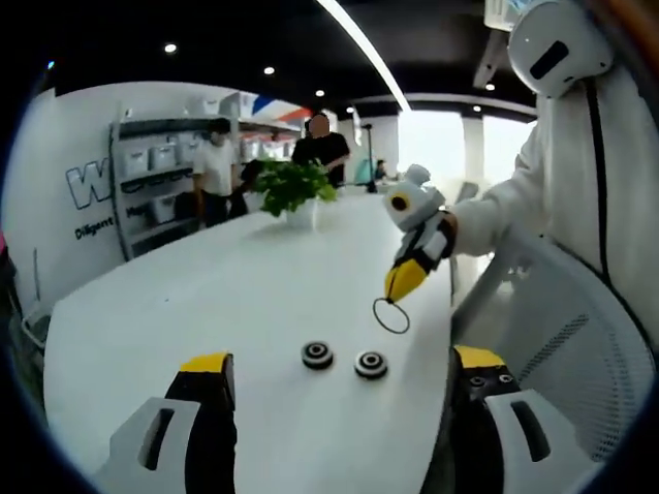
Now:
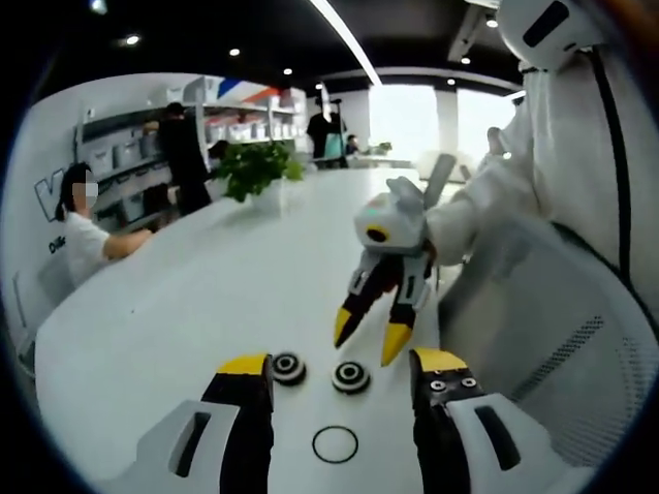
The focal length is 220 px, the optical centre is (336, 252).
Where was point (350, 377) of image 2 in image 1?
[372, 364]
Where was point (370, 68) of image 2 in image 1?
[399, 93]
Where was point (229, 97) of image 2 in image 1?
[263, 115]
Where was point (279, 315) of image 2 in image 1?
[311, 314]
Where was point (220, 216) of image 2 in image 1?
[254, 227]
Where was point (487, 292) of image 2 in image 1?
[495, 302]
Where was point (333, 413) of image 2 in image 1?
[354, 396]
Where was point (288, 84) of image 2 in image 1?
[320, 105]
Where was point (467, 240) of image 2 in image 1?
moved
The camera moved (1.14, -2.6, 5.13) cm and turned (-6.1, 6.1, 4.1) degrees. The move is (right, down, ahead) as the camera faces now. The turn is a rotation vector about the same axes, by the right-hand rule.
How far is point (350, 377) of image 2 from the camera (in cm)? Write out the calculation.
In image 1: (372, 364)
Lens distortion: too large to triangulate
Estimated depth ≈ 20.5 cm
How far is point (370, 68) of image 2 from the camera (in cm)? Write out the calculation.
In image 1: (399, 93)
Lens distortion: too large to triangulate
Estimated depth ≈ 295.1 cm
